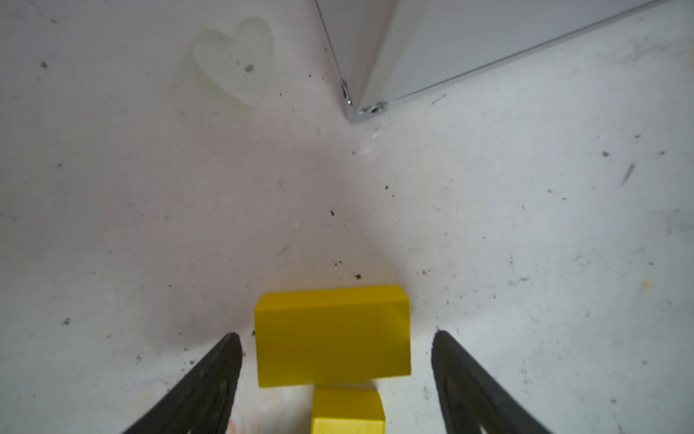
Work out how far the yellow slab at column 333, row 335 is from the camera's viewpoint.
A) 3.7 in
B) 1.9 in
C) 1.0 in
A)

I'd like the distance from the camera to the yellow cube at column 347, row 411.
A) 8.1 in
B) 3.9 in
B)

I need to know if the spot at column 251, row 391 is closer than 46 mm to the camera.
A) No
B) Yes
A)

